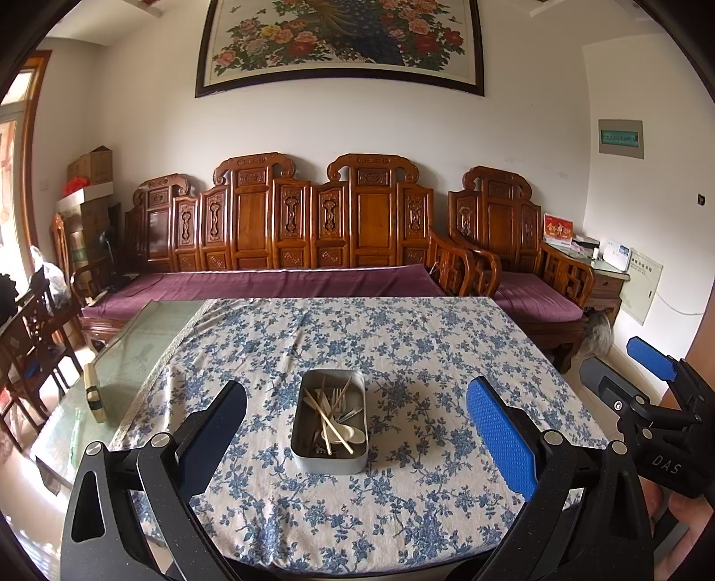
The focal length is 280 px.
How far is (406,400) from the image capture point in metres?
0.537

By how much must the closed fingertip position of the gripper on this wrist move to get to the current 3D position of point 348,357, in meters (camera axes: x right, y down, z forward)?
(-0.020, 0.094, 0.532)

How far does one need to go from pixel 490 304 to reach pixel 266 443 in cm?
86.2

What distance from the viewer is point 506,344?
0.706m

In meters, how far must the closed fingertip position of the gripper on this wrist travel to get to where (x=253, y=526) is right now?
0.360

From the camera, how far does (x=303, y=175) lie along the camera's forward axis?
4.754ft

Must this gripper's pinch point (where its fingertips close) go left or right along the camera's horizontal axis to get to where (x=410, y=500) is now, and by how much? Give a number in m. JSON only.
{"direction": "right", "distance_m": 0.082}

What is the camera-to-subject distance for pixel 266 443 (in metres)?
0.428

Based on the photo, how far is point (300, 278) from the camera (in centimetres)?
137.8

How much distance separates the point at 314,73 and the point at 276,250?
1101 millimetres

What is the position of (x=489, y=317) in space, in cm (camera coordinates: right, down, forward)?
(44.0, 4.4, 84.1)

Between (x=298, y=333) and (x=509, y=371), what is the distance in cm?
57.0

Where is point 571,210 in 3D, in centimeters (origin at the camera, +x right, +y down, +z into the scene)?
(161.9, -70.6, 151.6)

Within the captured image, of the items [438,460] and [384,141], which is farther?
[384,141]

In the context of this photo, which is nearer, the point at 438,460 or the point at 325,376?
the point at 438,460

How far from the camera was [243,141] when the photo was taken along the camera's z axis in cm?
132.6

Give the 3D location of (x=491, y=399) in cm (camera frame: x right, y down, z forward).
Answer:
(5.1, 3.6, 9.2)

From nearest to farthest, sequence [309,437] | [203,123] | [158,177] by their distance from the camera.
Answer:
[309,437], [203,123], [158,177]

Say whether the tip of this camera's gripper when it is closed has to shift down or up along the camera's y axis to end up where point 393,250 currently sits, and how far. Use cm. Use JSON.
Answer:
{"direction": "up", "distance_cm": 34.0}

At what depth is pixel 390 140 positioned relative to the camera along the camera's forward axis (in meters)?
1.375

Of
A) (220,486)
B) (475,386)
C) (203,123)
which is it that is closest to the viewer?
(475,386)

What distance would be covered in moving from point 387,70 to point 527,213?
1.252m

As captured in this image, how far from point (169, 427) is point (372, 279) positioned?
1126 millimetres

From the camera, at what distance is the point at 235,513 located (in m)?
0.297

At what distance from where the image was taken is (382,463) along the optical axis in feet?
1.326

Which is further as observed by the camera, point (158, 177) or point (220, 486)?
point (158, 177)

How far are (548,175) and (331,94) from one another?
152.9 cm
